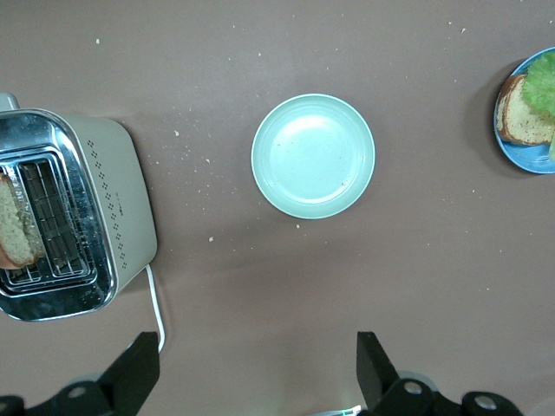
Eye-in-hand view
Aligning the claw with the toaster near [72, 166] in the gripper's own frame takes 9 inches left and 4 inches up.
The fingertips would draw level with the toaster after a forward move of 9 inches.
